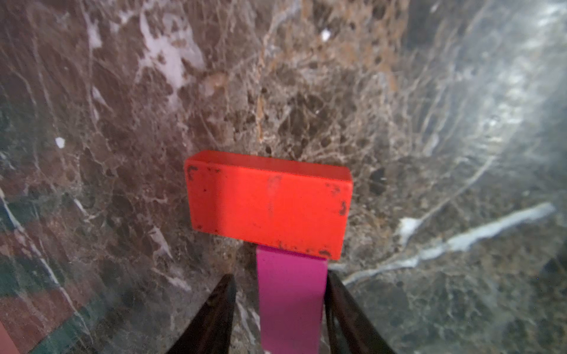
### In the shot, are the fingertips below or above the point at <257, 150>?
The fingertips appear below the point at <257, 150> in the shot.

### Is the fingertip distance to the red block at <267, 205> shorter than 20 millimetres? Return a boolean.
False

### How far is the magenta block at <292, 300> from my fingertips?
Estimated at 12 millimetres.

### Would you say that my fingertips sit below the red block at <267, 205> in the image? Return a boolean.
True.

